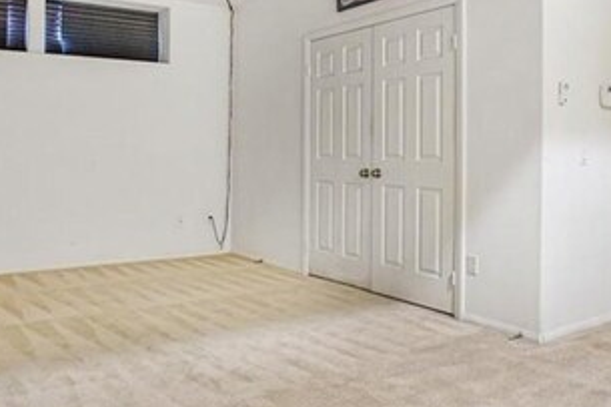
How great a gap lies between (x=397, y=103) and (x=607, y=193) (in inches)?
57.3

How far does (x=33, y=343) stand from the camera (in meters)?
3.26

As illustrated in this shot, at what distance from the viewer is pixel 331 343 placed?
3411 millimetres

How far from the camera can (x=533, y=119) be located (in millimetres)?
3629

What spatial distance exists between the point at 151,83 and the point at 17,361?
352 centimetres

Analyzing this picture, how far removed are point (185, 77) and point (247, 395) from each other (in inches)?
164

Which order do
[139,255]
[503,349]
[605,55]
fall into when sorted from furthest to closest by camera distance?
[139,255], [605,55], [503,349]

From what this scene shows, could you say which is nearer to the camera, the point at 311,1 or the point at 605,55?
the point at 605,55

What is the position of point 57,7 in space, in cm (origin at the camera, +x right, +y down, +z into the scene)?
(-227, -178, 543)

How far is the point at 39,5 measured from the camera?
5281 mm

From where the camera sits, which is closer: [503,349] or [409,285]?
[503,349]

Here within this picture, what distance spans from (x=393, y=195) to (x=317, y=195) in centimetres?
92

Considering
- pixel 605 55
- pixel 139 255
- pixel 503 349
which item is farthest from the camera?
pixel 139 255

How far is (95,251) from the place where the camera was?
5604 millimetres

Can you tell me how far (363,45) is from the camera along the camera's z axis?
15.5ft

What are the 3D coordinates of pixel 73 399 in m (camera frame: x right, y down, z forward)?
(-0.99, 0.84, 2.51)

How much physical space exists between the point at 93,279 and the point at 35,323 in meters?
1.34

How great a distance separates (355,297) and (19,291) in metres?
2.54

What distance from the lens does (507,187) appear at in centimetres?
377

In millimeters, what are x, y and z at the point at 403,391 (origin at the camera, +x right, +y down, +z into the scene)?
(419, 825, 2722)

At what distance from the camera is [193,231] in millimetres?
6200

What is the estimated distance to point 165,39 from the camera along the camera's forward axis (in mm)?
6026

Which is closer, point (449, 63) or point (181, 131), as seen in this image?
point (449, 63)
